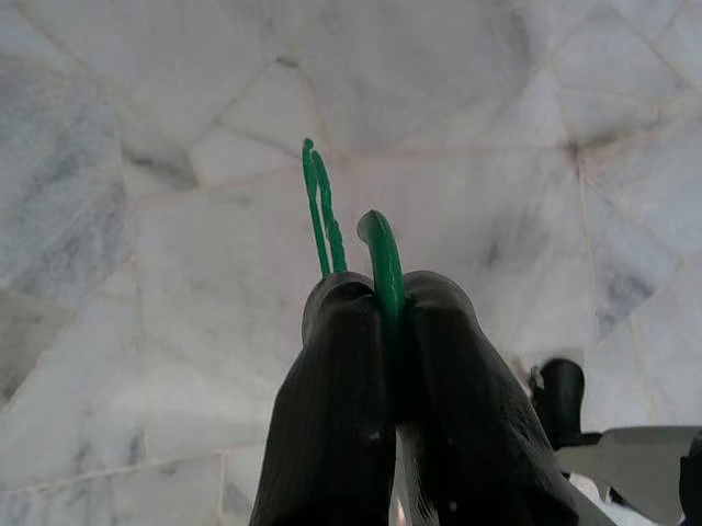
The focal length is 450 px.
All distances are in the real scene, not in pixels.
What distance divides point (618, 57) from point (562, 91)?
0.113 metres

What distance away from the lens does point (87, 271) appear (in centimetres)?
63.0

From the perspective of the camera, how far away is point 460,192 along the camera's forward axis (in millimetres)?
683

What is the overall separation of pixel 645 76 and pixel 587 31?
0.119 metres

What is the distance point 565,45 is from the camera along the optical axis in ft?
2.336

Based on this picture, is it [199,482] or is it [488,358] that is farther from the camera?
[199,482]

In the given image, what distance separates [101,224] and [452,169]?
52.2 cm

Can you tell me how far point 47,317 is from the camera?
2.029ft

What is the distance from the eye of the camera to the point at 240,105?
66.9 centimetres

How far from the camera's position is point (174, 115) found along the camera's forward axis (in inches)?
25.51

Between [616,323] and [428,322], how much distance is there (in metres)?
0.746

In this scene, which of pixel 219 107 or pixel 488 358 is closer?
pixel 488 358

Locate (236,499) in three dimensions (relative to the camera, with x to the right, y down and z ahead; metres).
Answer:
(-0.170, 0.342, 0.633)

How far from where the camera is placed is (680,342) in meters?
0.699

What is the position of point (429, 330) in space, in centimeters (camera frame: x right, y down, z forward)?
(1.1, 1.1, 6.9)

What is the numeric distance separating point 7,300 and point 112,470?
27.8cm

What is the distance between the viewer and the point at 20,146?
62.9 cm

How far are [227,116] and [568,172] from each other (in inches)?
21.01

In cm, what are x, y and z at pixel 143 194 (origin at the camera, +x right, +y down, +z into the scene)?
(-30.5, -9.6, 63.7)

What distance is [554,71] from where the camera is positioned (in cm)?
70.7
